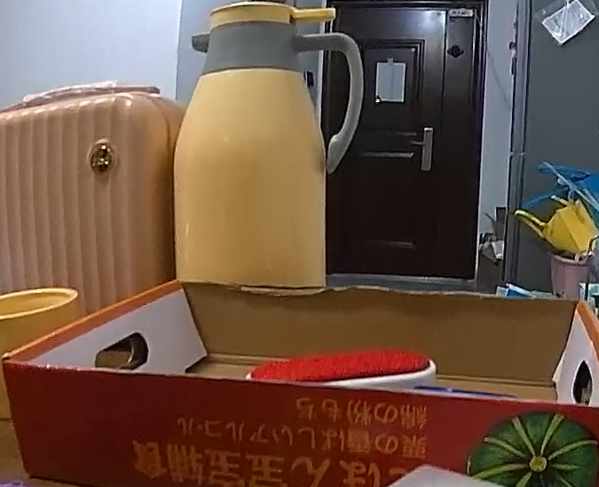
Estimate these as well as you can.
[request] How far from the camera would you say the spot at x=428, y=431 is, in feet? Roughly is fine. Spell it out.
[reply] One foot.
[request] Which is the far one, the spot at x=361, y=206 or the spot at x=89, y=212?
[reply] The spot at x=361, y=206.
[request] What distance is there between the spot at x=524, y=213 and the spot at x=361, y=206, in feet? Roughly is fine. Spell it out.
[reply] Seven feet.
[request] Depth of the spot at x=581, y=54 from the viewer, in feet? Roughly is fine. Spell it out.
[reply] Nine feet.
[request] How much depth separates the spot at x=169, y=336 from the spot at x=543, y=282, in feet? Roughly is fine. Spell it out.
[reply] Eight feet.
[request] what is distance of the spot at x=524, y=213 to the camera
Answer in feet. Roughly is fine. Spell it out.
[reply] Nine feet.
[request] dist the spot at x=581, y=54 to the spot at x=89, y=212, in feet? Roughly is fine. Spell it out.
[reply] Nine feet.
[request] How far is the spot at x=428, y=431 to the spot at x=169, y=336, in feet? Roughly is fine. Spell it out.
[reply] One foot.
